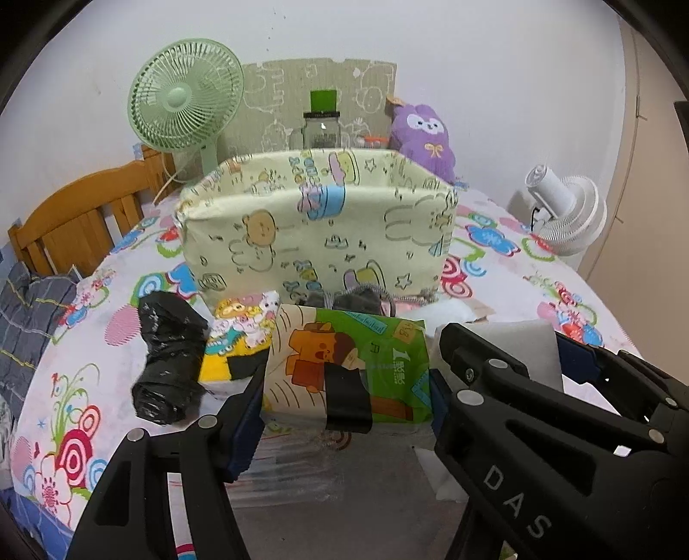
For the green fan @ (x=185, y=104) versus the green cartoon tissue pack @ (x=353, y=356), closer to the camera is the green cartoon tissue pack.
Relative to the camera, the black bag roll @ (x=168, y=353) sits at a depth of 14 centimetres.
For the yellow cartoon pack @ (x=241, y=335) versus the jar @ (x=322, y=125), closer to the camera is the yellow cartoon pack.
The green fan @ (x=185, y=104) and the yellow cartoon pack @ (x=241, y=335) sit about 39 centimetres from each other.
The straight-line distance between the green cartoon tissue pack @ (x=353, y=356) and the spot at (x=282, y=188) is 24 centimetres.
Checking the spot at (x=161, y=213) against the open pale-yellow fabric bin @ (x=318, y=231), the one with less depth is the open pale-yellow fabric bin @ (x=318, y=231).
